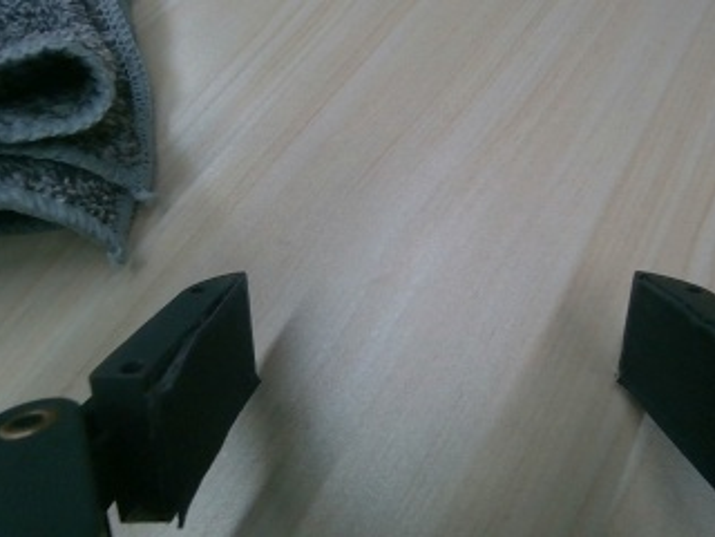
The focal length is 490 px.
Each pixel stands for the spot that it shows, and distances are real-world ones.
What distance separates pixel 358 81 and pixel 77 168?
80 millimetres

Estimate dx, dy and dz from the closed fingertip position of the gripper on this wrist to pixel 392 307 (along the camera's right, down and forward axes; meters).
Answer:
(-0.009, 0.002, 0.002)

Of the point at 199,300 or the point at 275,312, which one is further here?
the point at 275,312

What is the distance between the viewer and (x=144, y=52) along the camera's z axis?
0.17m

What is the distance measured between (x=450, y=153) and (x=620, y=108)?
5.1 centimetres

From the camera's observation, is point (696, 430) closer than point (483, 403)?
Yes

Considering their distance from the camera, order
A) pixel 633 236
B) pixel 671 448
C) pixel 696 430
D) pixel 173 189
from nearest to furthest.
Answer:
pixel 696 430 → pixel 671 448 → pixel 633 236 → pixel 173 189

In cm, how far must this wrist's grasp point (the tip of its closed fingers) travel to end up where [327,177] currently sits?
4.6

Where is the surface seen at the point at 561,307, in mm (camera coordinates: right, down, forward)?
(48, 9, 110)

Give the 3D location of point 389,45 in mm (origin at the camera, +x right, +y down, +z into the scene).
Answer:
(11, -71, 154)

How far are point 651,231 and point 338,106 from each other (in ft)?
0.30

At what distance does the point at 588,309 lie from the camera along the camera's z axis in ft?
0.36

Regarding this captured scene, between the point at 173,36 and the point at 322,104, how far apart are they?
0.06m

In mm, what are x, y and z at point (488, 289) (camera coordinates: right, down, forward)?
(31, 5, 114)

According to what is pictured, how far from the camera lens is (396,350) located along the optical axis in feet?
0.36

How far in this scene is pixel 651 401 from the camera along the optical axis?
0.08 m

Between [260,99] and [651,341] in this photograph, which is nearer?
[651,341]

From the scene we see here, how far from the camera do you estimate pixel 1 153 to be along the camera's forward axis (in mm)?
111

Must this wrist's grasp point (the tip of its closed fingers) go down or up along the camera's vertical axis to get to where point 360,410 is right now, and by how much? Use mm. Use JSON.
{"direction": "down", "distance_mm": 23}

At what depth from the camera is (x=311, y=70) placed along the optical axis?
0.501 feet

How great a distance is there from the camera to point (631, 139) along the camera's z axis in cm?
12.7

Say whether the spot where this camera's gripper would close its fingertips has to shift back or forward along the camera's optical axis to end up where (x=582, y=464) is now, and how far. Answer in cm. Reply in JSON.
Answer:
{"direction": "back", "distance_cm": 1.7}

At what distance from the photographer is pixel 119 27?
14.8cm

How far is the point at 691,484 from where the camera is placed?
0.09 m

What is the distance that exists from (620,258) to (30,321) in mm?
146

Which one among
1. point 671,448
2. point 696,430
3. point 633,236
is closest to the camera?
point 696,430

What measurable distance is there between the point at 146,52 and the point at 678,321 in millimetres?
171
